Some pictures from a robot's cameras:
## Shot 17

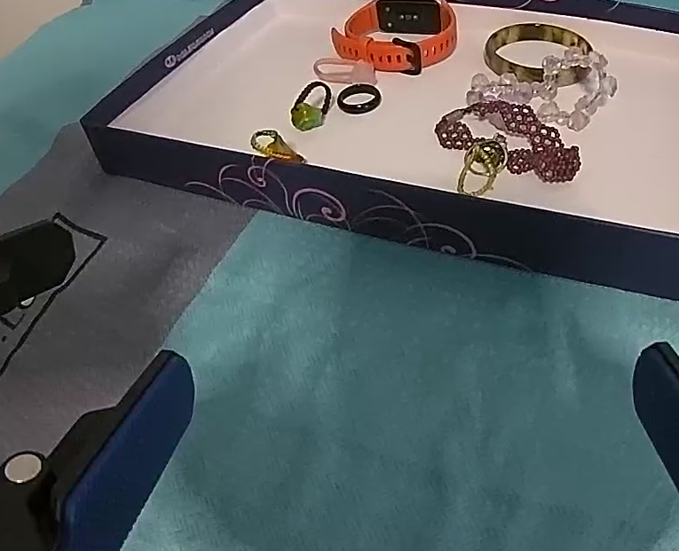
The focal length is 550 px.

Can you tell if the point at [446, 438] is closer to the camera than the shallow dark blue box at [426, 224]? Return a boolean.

true

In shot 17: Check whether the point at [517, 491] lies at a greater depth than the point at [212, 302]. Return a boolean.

false

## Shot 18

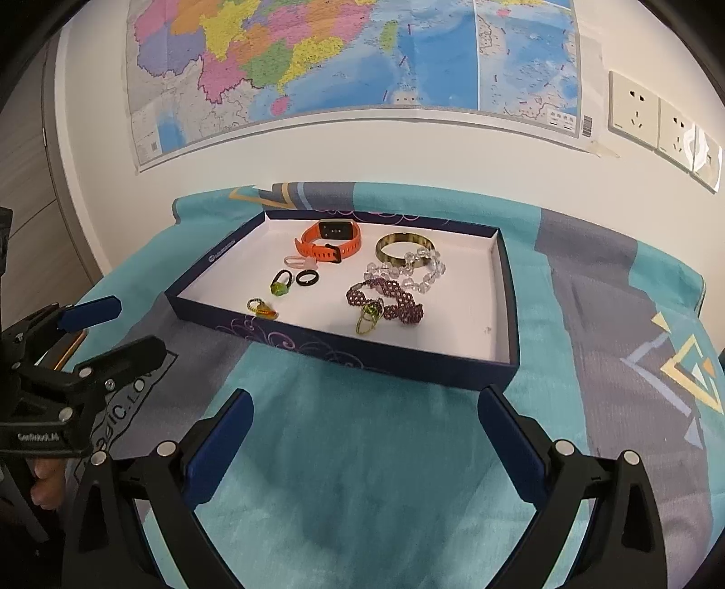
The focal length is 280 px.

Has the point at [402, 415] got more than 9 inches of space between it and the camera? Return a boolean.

false

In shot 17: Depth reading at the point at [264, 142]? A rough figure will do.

10 inches

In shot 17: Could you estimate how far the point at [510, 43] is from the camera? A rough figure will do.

11 inches

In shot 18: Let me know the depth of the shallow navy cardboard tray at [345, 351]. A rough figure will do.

7 inches

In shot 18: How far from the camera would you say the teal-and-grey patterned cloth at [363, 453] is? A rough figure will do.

6 inches

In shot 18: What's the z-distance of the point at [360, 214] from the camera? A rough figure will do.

12 inches

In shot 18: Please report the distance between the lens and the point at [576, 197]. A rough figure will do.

10 inches

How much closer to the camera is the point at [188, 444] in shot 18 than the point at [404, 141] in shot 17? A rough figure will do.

7 inches

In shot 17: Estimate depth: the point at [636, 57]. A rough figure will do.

10 inches

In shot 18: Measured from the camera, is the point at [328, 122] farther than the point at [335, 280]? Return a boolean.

true

